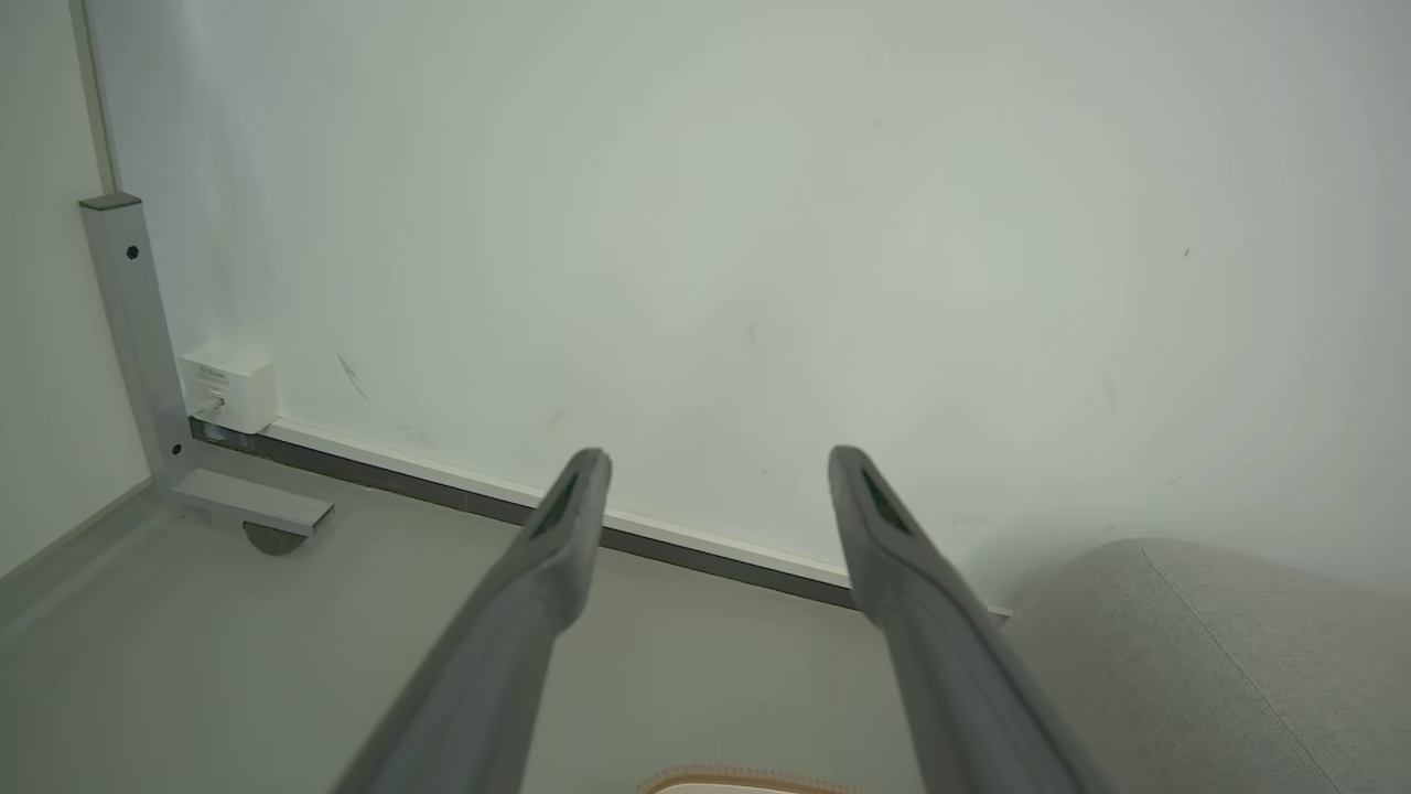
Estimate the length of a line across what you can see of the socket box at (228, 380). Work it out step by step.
Actual span ≈ 10.8 cm
Edge pixels: (226, 343), (231, 429)
Apparent span = sqrt((231 - 226)^2 + (429 - 343)^2) = 86 px
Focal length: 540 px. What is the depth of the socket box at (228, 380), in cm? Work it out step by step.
Depth = focal length * actual span / apparent span = 540 * 10.8 / 86 = 67.8 cm
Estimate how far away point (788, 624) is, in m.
0.762
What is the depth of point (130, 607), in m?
0.526
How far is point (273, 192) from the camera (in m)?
0.570
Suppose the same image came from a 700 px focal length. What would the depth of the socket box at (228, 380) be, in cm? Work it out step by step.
Depth = focal length * actual span / apparent span = 700 * 10.8 / 86 = 87.9 cm
